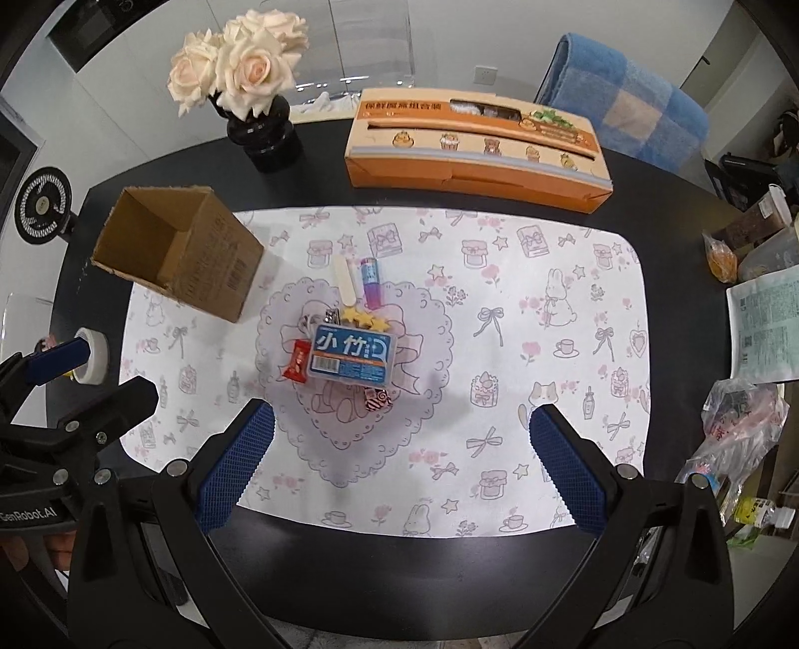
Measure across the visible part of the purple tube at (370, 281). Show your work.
Actual span ≈ 5.8 cm
Opposite edges: (368, 257), (374, 309)
Apparent span = √((374 − 368)² + (309 − 257)²) = 52 px
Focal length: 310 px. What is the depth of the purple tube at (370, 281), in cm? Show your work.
Distance = focal length × actual span ÷ apparent span = 310 × 5.8 ÷ 52 = 34.6 cm
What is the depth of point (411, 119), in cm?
32.1
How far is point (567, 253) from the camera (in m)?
0.352
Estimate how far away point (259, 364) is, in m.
0.335
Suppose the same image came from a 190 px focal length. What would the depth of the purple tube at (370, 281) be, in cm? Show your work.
Distance = focal length × actual span ÷ apparent span = 190 × 5.8 ÷ 52 = 21.2 cm
